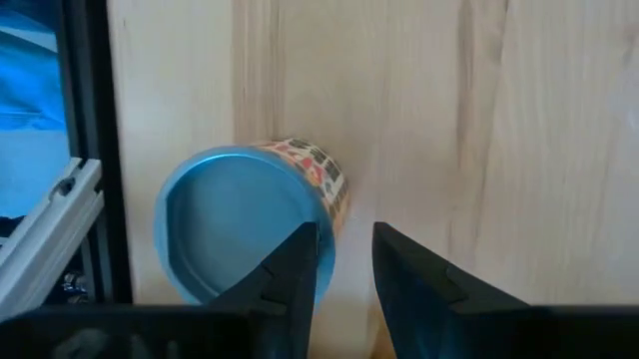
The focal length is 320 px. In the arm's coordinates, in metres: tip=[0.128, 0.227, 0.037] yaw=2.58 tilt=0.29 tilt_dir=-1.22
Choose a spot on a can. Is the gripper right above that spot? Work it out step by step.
Can: pixel (241, 193)
Going straight down, the gripper lands at: (362, 198)
Offset right in the image ≈ -0.035 m
Offset up in the image ≈ 0.014 m
Image right, in the arm's axes = (cos(yaw), sin(yaw)) = (cos(2.58), sin(2.58)) = (-0.846, 0.533)
Image up, in the arm's axes = (-sin(yaw), cos(yaw)) = (-0.533, -0.846)
Move = offset right · image right + offset up · image up = -0.035 · (-0.846, 0.533) + 0.014 · (-0.533, -0.846) = (0.022, -0.030) m
New position = tip + move = (0.128, 0.227) + (0.022, -0.030) = (0.150, 0.197) m
Distance to move = √(0.022² + (-0.030)²) = 0.037 m
Lined up (within 0.02 m)? 0.037 ≥ 0.02, so no
